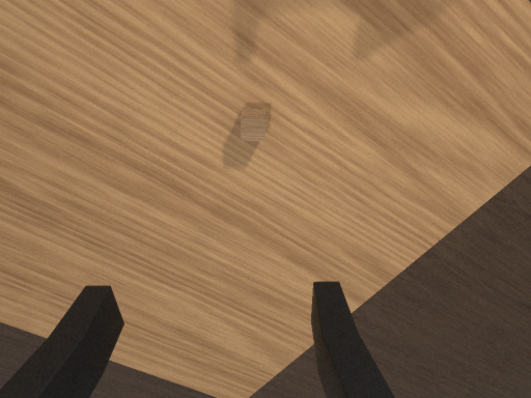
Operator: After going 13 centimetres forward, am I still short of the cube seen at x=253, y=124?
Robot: yes
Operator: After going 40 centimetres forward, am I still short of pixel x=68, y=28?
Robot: no
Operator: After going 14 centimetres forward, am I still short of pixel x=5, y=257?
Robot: yes
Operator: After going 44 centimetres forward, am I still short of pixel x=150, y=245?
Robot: no
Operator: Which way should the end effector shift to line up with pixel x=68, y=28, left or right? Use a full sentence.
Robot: With the gripper as reference, pixel x=68, y=28 sits to the left.
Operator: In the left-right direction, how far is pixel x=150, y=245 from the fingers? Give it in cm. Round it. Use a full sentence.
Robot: To line the gripper up with pixel x=150, y=245, it needs to move 12 centimetres to the left.
